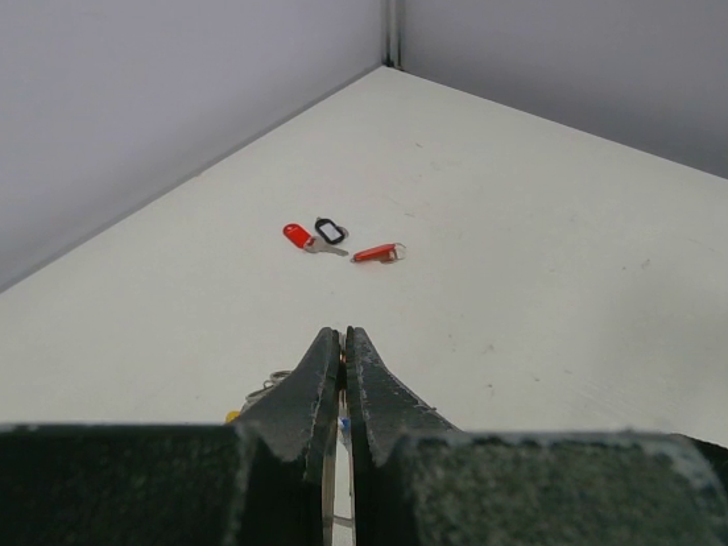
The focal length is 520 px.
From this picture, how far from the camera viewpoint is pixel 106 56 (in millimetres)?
573

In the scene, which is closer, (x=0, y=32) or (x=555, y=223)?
(x=0, y=32)

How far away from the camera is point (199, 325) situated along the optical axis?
1.737ft

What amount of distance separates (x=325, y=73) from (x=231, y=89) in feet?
0.63

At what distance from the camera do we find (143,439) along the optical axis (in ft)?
0.11

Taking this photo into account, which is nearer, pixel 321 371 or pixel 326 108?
pixel 321 371

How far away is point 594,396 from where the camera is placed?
1.489 feet

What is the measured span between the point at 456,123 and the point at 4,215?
0.60 metres

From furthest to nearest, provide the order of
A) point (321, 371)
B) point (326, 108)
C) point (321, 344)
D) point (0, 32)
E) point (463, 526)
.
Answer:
point (326, 108) > point (0, 32) > point (321, 344) > point (321, 371) > point (463, 526)

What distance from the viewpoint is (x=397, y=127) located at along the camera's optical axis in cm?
76.9

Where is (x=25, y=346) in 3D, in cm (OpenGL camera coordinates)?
(-35.2, -7.6, -52.1)

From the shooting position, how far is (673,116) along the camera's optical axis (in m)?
0.70

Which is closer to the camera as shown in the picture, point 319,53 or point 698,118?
point 698,118

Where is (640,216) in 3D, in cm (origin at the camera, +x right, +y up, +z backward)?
(32.0, 6.5, -60.7)

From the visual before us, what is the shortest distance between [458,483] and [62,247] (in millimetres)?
709

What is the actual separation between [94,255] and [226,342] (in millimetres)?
230

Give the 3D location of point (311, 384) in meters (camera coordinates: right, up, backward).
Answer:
(-0.010, -0.021, -0.097)

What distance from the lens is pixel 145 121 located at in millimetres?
645

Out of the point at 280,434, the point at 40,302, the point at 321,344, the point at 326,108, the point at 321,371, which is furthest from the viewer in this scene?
the point at 326,108

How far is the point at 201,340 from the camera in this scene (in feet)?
1.69

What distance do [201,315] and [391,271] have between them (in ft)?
0.68

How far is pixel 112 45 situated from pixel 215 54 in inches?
5.58

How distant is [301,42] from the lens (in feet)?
2.57
